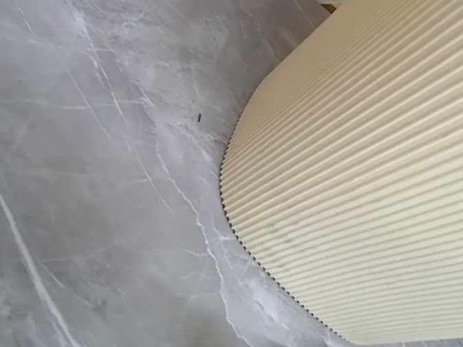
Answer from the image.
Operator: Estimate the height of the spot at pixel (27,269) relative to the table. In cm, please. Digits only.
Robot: 0.0
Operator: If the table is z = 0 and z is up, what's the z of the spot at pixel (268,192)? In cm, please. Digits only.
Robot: 4.8
